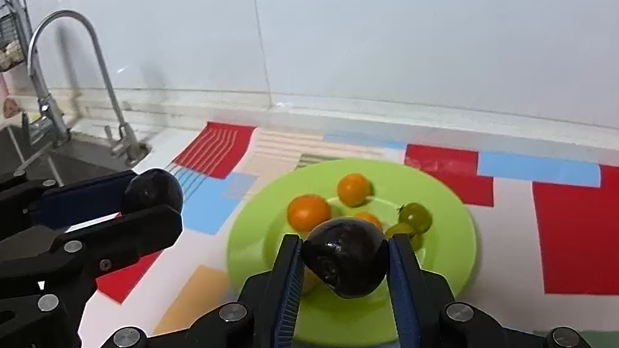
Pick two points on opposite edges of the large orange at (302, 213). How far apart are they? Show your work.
Real size ~ 3.8 cm
Edges: (289, 222), (325, 200)
Apparent size = sqrt((325 - 289)**2 + (222 - 200)**2) = 42 px
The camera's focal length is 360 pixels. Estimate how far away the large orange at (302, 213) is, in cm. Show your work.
Depth = focal length * real size / apparent size = 360 * 3.8 / 42 = 32.6 cm
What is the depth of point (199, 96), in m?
0.52
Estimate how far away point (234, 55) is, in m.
0.46
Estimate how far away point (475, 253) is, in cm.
27.5
